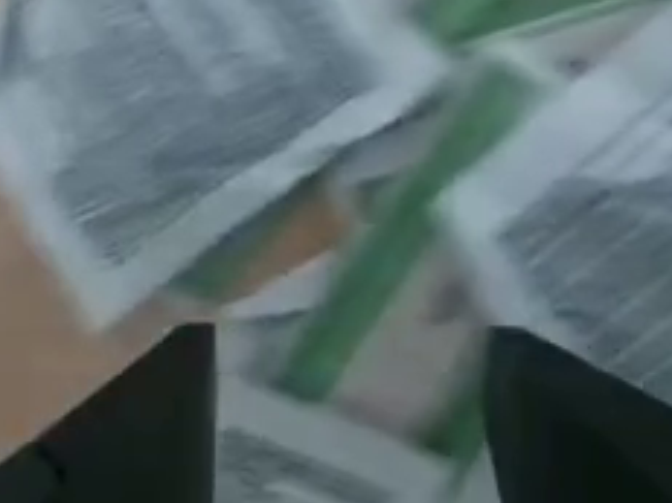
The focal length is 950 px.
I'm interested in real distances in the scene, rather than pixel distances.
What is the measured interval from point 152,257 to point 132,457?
51 mm

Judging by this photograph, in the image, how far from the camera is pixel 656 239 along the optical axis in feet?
0.387

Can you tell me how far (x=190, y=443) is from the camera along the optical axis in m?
0.088

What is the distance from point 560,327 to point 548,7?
1.54 inches

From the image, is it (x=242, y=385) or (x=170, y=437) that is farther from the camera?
(x=242, y=385)

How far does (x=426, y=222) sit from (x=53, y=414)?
55 millimetres

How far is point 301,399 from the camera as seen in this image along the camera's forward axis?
0.123 m

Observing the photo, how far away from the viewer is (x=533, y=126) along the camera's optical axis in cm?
11.6

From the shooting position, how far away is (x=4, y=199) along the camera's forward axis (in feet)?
0.397

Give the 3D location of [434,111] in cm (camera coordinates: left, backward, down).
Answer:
(-1.2, -11.7, -1.7)

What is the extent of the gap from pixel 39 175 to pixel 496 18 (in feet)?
0.200

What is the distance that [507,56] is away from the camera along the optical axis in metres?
0.115

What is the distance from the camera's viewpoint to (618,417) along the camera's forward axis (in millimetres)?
84

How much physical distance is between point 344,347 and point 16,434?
0.151 ft

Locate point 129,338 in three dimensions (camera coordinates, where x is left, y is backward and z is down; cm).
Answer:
(2.7, -12.3, 1.1)

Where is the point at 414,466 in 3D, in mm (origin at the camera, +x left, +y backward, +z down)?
(-10, -124, 27)

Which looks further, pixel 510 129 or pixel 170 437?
pixel 510 129

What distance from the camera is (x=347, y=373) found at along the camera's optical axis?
4.80 inches

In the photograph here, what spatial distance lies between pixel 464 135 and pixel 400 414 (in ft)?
0.119

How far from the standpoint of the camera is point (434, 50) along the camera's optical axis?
116 millimetres
